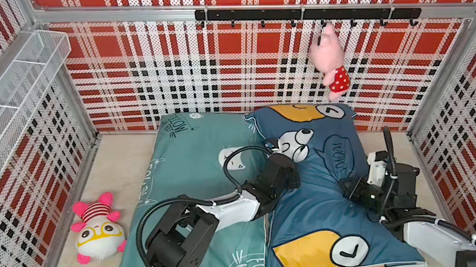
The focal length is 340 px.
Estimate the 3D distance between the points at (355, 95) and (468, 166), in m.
0.407
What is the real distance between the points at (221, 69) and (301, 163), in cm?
40.1
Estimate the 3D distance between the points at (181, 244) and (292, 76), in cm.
73.4
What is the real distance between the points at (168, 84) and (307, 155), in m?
0.522
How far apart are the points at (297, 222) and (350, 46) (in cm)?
55.8
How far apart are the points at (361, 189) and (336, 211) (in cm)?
8.2
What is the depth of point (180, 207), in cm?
61.0
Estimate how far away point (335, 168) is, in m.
0.945
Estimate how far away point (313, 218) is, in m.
0.860
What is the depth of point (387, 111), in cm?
122.0
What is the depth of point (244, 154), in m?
1.078
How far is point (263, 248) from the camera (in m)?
0.904
